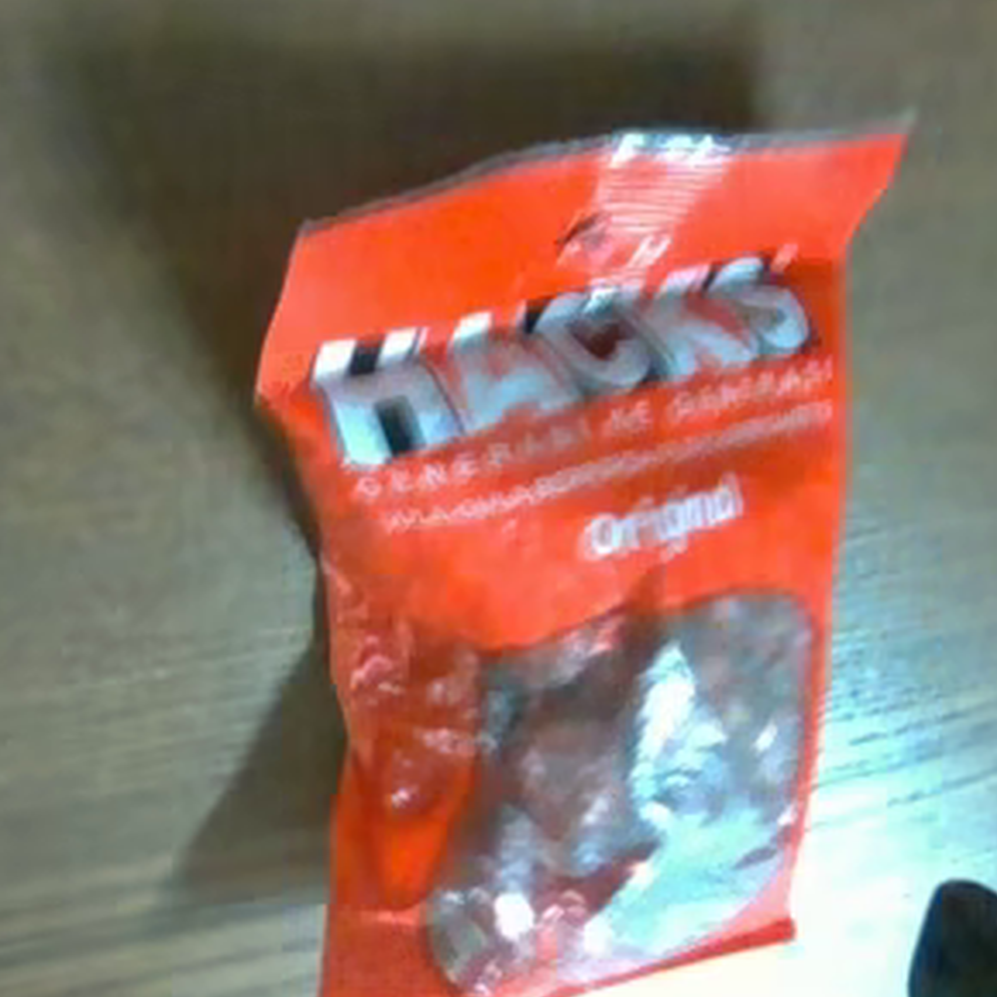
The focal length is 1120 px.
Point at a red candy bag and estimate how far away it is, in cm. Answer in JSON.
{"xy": [555, 383], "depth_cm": 16.8}
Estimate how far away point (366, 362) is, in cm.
16.6
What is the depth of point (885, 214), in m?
0.212
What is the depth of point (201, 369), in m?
0.184
